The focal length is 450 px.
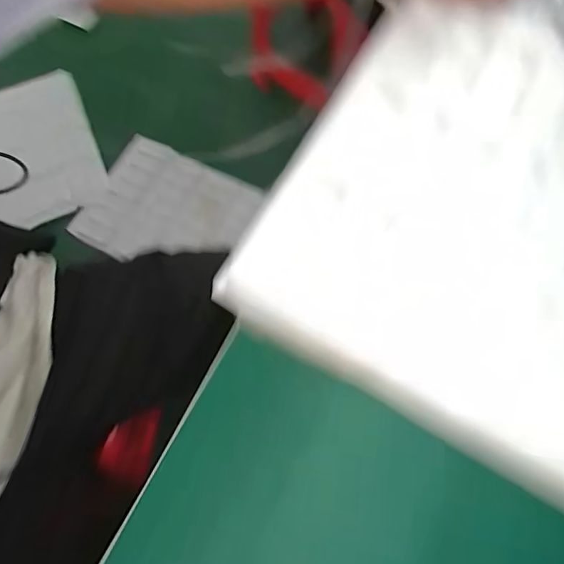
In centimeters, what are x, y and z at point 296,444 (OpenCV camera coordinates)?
(1.9, 17.7, 52.6)

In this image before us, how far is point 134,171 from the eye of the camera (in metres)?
1.143

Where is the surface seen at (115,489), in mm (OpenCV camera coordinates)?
(-165, 203, 495)

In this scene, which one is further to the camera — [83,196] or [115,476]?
[83,196]

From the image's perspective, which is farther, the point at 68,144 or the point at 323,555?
the point at 68,144

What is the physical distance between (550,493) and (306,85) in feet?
2.999

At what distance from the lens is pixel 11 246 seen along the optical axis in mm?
549

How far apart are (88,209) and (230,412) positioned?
0.798 meters

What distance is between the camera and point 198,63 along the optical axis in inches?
49.37

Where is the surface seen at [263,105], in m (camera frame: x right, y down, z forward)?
(-0.053, -0.538, 1.296)

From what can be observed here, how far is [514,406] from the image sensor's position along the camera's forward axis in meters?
0.314

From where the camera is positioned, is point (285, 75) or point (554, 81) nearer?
point (554, 81)

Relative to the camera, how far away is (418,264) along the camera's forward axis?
1.174ft

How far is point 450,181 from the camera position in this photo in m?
0.369

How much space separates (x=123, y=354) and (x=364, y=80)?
0.391m

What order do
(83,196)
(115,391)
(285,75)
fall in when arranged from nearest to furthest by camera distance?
(115,391), (285,75), (83,196)

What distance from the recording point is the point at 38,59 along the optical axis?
4.077 feet

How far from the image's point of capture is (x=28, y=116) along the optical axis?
1.164 meters

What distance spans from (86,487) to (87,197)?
0.823 metres

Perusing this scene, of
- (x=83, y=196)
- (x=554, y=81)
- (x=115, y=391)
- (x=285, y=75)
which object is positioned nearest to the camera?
(x=554, y=81)

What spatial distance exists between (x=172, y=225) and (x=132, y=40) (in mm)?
576

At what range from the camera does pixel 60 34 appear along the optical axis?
1.234 meters

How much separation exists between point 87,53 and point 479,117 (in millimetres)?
1266
